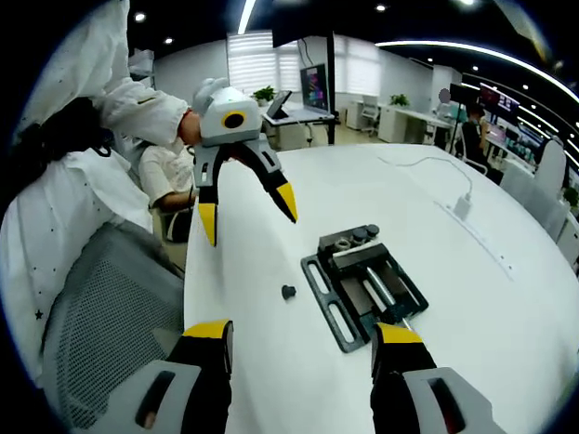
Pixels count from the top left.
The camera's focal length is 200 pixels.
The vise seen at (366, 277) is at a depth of 22.5 centimeters.
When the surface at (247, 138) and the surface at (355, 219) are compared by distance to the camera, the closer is the surface at (247, 138).
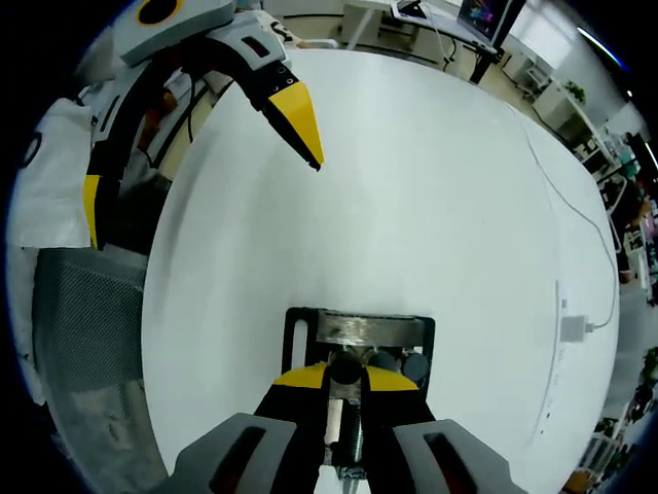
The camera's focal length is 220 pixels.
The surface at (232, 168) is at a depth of 21.1 centimeters.
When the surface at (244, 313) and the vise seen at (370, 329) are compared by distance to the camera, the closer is the vise seen at (370, 329).
